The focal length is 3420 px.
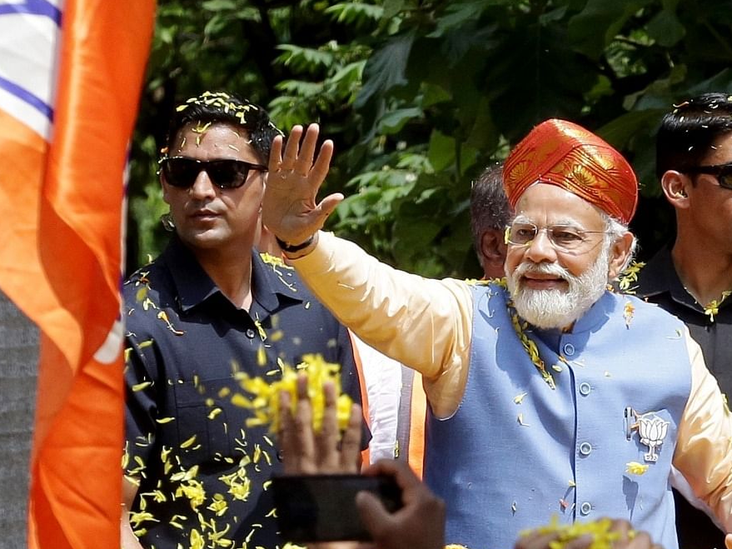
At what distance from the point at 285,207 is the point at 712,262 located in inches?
108

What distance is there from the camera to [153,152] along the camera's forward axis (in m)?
19.4

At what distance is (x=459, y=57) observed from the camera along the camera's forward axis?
12226 mm

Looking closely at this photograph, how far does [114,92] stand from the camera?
7.51 meters

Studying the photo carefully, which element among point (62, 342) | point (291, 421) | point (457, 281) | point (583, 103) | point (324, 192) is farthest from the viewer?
point (324, 192)

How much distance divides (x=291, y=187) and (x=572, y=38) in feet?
15.6

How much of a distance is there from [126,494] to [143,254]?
34.0ft

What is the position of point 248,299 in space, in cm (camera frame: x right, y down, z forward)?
(-31, 7, 914)

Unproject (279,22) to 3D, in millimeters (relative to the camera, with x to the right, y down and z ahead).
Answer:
(-479, -1395, 18930)

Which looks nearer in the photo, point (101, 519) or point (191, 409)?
point (101, 519)

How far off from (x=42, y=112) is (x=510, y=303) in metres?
1.56

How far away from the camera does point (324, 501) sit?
389cm

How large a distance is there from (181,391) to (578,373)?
1.03 metres

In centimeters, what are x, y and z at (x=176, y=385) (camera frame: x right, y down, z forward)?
(-48, 28, 863)

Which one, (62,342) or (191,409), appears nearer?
(62,342)

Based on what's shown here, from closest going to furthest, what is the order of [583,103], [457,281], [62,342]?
[62,342] → [457,281] → [583,103]

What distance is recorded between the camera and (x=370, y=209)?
15.0m

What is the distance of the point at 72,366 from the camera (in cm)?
700

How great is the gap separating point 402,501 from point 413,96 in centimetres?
854

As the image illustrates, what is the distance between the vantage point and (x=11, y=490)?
778 cm

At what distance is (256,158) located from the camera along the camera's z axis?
9.32 meters

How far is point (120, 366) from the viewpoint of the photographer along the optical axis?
7.33m

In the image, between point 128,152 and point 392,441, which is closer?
point 128,152
